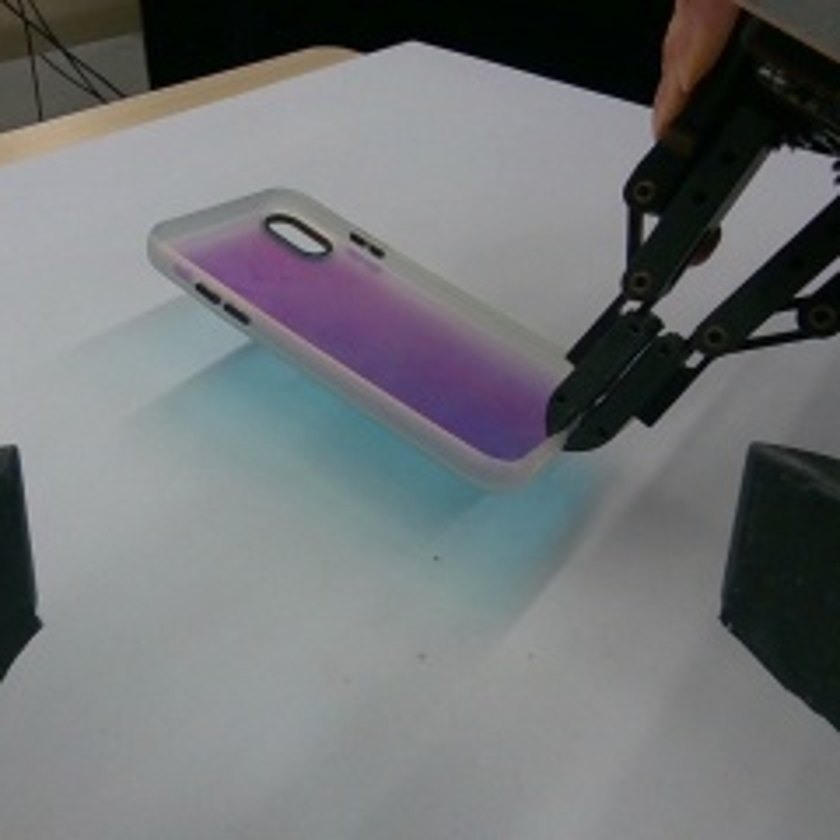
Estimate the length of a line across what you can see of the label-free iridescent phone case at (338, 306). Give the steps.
Physical size ~ 14.5 cm
Opposite edges: (186, 214), (545, 431)
Size in the image = sqrt((545 - 186)**2 + (431 - 214)**2) = 419 px
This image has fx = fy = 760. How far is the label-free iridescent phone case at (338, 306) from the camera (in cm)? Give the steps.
Distance from the camera = focal length * physical size / size in the image = 760 * 14.5 / 419 = 26.3 cm
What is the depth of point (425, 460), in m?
0.27
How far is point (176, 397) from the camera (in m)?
0.29
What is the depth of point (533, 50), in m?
1.10
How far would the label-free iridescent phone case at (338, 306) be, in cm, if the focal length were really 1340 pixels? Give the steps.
Distance from the camera = focal length * physical size / size in the image = 1340 * 14.5 / 419 = 46.4 cm
